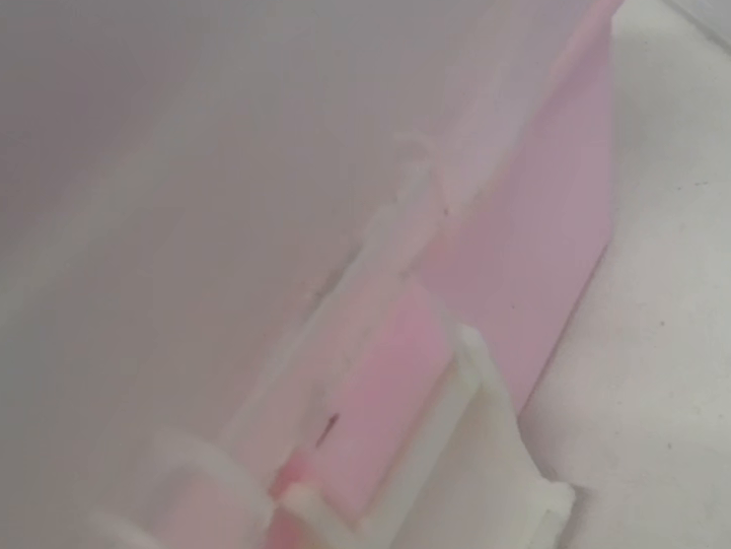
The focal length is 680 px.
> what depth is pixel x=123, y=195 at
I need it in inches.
3.0 in
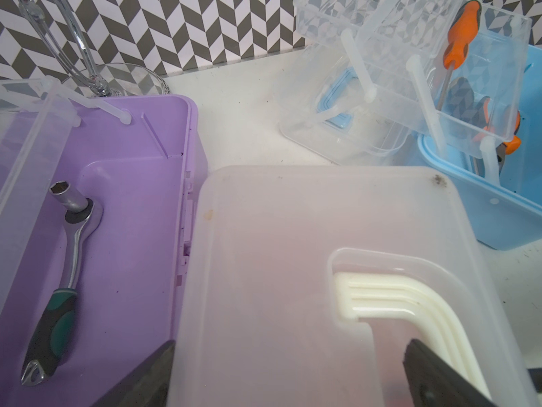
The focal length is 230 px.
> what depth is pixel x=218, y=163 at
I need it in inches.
11.5 in
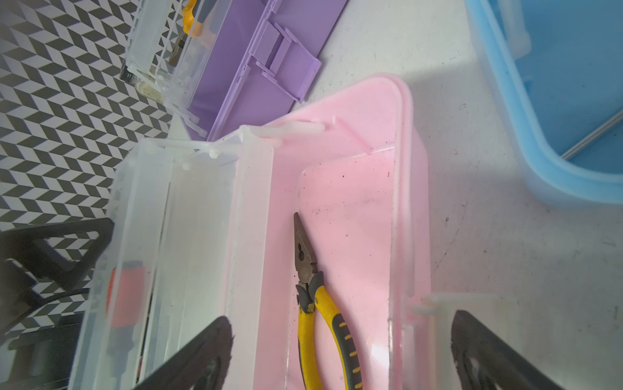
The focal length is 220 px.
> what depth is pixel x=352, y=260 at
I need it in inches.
7.3 in
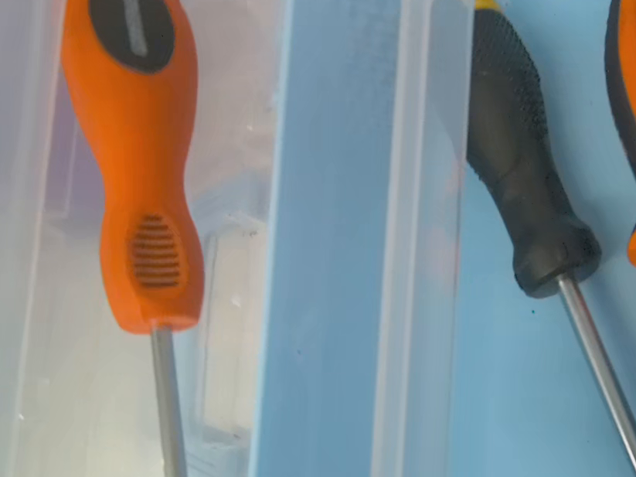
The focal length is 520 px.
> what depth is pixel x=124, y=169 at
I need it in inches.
3.8 in
